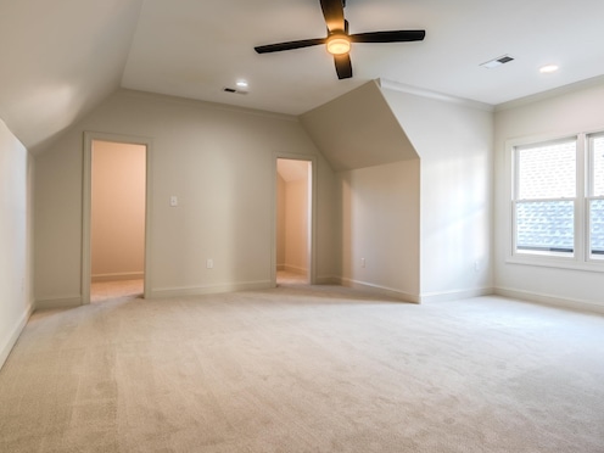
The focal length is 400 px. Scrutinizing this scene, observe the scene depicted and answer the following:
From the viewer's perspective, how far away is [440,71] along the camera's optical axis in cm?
411

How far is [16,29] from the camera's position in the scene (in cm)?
201

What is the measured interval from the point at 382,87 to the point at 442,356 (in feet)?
9.84

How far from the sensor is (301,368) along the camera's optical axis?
2.81 m

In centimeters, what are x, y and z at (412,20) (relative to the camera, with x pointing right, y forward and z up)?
(87, 305, 162)

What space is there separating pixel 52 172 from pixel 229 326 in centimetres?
279

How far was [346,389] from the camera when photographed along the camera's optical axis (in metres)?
2.46

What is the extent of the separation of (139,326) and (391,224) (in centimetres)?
326

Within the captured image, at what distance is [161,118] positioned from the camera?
17.3 feet

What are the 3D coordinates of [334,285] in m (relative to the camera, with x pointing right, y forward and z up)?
(0.52, 6.26, -0.92)

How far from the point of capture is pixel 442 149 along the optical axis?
16.6ft

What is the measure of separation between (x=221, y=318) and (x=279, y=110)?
3104 millimetres

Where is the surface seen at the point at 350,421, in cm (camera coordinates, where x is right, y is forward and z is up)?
(25, 207, -100)

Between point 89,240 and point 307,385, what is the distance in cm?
355

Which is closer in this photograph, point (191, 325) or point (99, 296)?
point (191, 325)

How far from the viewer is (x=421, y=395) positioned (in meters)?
2.35

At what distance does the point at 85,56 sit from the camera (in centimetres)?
296

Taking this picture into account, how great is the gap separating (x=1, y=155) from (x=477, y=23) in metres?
3.70

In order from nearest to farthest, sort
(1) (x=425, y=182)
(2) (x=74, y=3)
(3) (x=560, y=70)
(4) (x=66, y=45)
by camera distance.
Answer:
(2) (x=74, y=3), (4) (x=66, y=45), (3) (x=560, y=70), (1) (x=425, y=182)

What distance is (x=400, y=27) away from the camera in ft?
10.4

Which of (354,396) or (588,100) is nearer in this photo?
(354,396)

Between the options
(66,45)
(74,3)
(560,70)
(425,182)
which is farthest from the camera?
(425,182)

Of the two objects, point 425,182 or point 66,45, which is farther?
point 425,182
